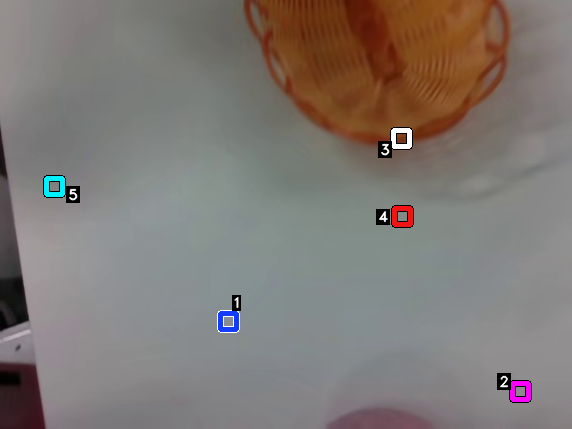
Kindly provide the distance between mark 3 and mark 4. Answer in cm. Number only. 4.1
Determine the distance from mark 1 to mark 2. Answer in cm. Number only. 14.2
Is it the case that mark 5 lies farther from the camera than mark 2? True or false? True.
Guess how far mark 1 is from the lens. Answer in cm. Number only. 28.0
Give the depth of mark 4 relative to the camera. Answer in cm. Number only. 27.9
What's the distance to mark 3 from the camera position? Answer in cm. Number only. 28.0
